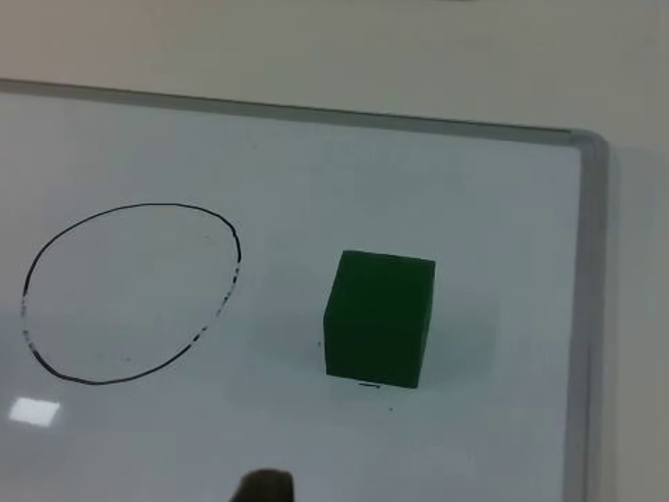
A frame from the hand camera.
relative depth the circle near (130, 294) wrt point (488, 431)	7.7 centimeters
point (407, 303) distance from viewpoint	41.2 centimeters
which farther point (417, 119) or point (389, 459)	Point (417, 119)
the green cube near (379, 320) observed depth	40.7 centimeters
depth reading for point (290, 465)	41.1 centimeters
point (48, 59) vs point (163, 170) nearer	Point (163, 170)
